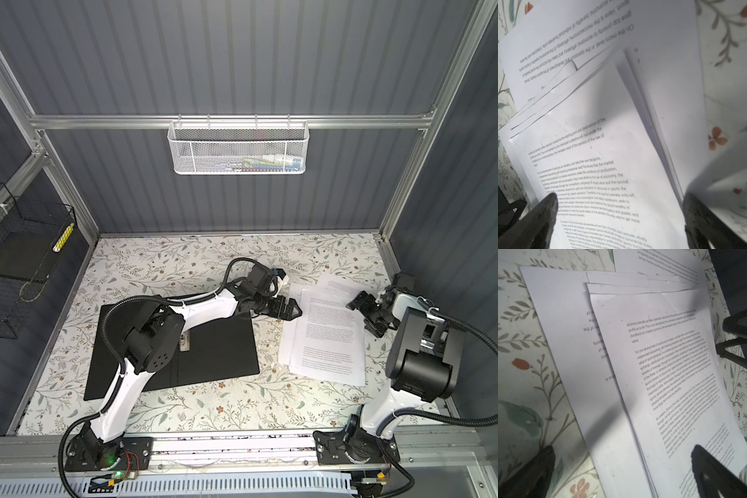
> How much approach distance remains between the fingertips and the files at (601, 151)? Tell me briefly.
Around 3.7 cm forward.
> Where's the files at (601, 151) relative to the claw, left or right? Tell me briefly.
Left, no doubt.
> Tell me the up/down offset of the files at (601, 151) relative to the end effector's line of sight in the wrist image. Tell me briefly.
Should be 1.1 cm up.
